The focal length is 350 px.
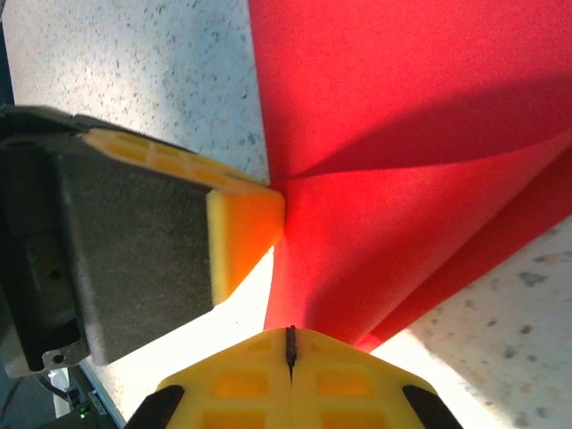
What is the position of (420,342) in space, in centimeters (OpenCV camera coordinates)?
(3.6, 3.4, 9.5)

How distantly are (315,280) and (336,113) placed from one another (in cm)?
5.2

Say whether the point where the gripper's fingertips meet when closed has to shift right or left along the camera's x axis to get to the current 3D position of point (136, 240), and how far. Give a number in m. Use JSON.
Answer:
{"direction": "left", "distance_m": 0.037}

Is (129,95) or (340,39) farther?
(129,95)

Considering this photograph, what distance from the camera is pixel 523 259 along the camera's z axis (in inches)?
2.94

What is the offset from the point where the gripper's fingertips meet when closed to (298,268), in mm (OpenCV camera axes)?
(2, -17, 27)

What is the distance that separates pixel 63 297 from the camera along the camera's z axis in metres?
0.087

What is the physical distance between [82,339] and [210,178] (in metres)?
0.056

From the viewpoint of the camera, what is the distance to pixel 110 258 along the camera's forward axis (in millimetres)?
82

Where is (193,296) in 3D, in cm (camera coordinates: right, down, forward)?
(-2.6, 2.1, 9.5)

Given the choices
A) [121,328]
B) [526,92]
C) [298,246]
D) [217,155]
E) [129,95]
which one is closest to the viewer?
[526,92]

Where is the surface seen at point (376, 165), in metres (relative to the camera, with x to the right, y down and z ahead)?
(0.024, -0.014, 0.094)

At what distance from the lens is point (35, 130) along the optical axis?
92 millimetres

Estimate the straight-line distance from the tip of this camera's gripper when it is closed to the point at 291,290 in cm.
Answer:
3.2

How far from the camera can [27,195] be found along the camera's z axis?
76mm

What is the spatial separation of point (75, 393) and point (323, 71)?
47.5 cm

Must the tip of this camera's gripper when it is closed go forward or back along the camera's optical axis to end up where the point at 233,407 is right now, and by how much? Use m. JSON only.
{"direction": "back", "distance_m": 0.037}

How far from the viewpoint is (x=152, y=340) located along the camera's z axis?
9.5 centimetres

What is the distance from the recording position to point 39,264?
0.081 meters

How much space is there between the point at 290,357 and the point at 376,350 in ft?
0.146

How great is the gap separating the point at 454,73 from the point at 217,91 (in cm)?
9.6

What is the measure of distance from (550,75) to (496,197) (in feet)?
0.081

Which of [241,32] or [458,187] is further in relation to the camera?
[241,32]

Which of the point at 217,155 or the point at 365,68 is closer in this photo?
the point at 365,68

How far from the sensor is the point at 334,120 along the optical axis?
10.3 centimetres

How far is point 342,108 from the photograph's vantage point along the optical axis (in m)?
0.100

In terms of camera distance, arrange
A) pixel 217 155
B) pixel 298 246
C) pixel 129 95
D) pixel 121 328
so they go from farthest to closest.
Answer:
pixel 129 95 > pixel 217 155 > pixel 298 246 > pixel 121 328
